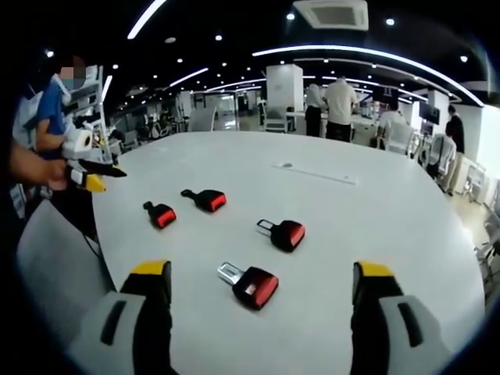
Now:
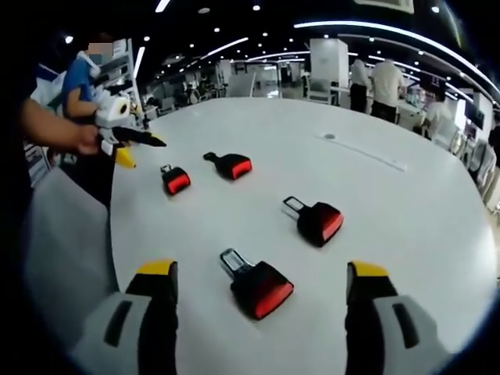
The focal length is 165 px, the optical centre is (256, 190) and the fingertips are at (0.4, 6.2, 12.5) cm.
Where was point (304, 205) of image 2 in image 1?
[273, 224]
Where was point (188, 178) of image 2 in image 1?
[174, 213]
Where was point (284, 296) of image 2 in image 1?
[273, 288]
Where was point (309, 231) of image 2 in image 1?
[280, 242]
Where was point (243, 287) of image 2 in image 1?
[241, 287]
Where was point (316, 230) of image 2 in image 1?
[285, 240]
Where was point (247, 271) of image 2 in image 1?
[241, 275]
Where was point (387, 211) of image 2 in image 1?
[342, 219]
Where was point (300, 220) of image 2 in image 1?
[272, 236]
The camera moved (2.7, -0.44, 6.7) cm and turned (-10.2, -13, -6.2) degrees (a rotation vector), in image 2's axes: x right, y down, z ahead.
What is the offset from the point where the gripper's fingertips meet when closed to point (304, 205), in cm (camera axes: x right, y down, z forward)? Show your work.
Match in image 1: (273, 224)
Lens distortion: small
Corrected for the turn = (273, 224) rotated by (10.2, 13, 6.2) degrees = (309, 199)
Disparity in y = 199 − 205 = -6 px, too small to triangulate
Estimated depth ≈ 23.0 cm
Right of the camera ≈ 6.9 cm
Down from the camera ≈ 2.2 cm
Offset = (right, down, depth) − fingertips = (6.9, 2.2, 23.0) − (0.4, 6.2, 12.5) = (6.5, -4.0, 10.5) cm
Would the fingertips close on that exact spot? no
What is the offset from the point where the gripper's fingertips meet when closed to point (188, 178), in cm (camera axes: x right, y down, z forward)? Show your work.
Match in image 1: (174, 213)
Lens distortion: too large to triangulate
Estimated depth ≈ 30.4 cm
Right of the camera ≈ -13.3 cm
Down from the camera ≈ -2.4 cm
Offset = (right, down, depth) − fingertips = (-13.3, -2.4, 30.4) − (0.4, 6.2, 12.5) = (-13.7, -8.6, 17.9) cm
Would the fingertips close on that exact spot? no
